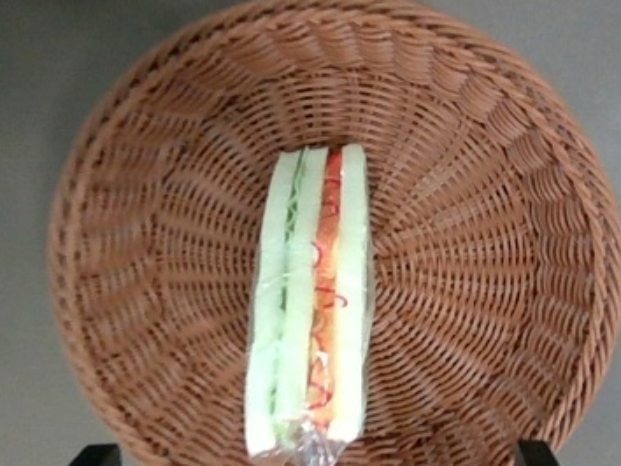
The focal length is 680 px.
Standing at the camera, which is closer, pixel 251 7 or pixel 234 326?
pixel 251 7

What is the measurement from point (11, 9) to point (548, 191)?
31.1 cm

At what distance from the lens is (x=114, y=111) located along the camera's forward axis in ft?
1.121

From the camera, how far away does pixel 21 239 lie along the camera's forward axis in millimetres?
430

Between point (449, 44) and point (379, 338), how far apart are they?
174mm

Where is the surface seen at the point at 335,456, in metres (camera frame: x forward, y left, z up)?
(0.289, -0.012, -0.092)

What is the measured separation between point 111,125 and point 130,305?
11.0 centimetres

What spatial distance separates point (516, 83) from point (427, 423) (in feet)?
0.689

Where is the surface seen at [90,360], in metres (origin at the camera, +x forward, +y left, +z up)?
(0.385, 0.114, -0.066)

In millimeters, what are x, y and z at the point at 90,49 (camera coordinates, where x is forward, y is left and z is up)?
(396, 121, 103)

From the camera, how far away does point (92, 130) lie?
34.7 centimetres

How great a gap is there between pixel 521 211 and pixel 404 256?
2.75 inches

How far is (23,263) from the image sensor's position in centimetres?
43.4

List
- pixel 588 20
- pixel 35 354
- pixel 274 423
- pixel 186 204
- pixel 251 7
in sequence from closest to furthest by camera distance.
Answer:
1. pixel 274 423
2. pixel 251 7
3. pixel 588 20
4. pixel 186 204
5. pixel 35 354

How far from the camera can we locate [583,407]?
1.116ft

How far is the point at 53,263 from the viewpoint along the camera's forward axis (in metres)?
0.372

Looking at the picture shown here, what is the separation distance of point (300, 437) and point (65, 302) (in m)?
0.162

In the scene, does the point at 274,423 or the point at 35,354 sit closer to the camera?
the point at 274,423

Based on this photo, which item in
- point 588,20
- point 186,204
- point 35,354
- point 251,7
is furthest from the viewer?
point 35,354

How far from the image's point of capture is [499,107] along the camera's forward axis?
1.075ft

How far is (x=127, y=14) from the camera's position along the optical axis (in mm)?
387

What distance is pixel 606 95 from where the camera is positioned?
356 mm

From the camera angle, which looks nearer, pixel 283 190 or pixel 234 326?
pixel 283 190
